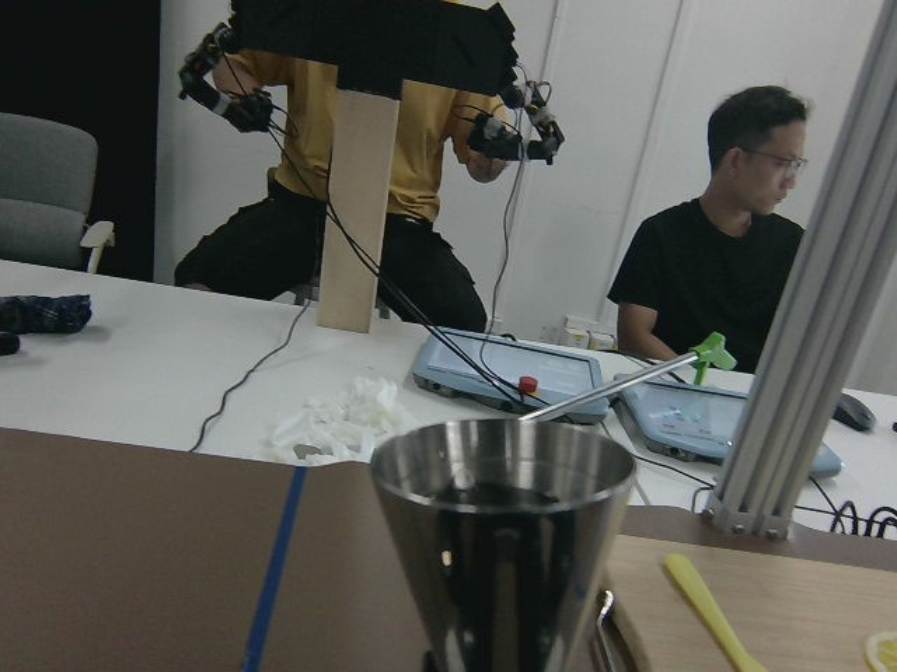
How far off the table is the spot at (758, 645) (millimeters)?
Its height is 18 mm.
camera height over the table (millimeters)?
It's 311 mm up.
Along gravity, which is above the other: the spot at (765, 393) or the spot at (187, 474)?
It's the spot at (765, 393).
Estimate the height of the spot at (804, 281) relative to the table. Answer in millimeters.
Its height is 246 mm.
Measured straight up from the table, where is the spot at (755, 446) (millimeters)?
It's 89 mm up.
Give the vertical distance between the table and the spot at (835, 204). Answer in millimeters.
Its height is 312 mm.
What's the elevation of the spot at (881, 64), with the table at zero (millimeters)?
It's 420 mm up.
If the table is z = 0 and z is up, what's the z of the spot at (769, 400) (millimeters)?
Its height is 136 mm.
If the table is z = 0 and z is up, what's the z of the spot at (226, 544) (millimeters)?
It's 0 mm up.
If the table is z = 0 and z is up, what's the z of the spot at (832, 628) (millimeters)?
It's 19 mm up.
